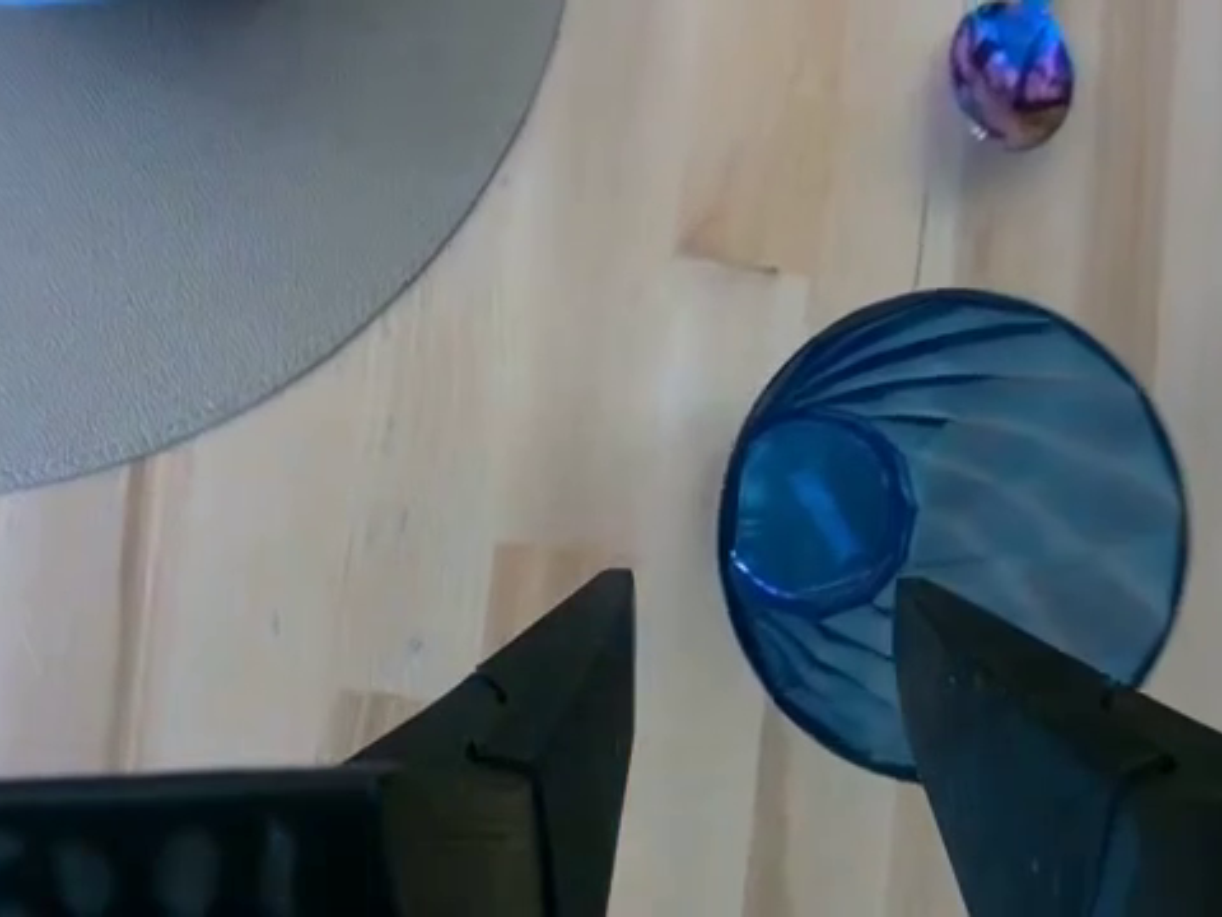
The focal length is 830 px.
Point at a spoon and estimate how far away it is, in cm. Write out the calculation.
Position in the image: (1011, 64)
Opposite edges: (950, 75), (1073, 75)
Size in the image = 1073 - 950 = 123 px
Actual size ≈ 3.8 cm
Distance from the camera = focal length · actual size / size in the image = 830 · 3.8 / 123 = 25.6 cm
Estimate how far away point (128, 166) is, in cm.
23.3
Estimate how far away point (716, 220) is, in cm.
25.6
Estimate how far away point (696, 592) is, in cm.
25.4
